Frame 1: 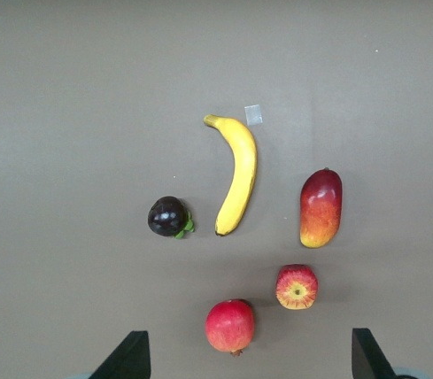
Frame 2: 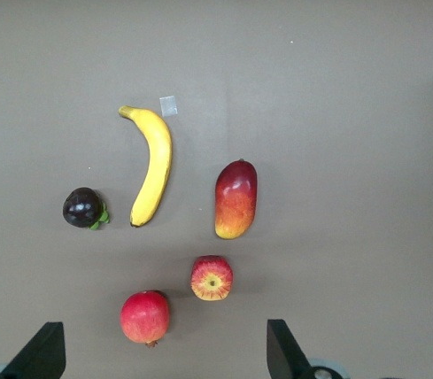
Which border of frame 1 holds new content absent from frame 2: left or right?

Left.

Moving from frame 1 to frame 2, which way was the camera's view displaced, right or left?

Right.

